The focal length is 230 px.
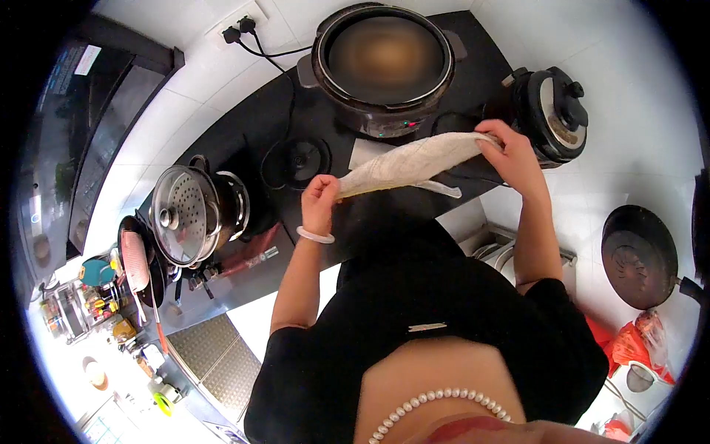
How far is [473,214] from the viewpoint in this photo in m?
1.161

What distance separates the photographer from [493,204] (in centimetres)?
120.1

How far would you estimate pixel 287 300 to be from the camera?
1.187 feet

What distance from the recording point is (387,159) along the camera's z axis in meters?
0.373

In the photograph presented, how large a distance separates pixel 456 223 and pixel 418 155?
869 mm

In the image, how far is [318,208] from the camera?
1.230ft

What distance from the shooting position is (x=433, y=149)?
1.106 ft

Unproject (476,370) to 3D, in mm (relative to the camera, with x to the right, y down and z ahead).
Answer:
(94, 119, 142)

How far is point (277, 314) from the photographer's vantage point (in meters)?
0.359

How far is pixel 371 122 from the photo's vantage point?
0.382 m

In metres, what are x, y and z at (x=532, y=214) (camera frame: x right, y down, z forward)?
(0.235, -0.015, 0.251)

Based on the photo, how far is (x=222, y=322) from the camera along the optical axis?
4.119 feet

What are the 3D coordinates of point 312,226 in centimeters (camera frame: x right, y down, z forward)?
(-8.7, 0.2, 38.3)
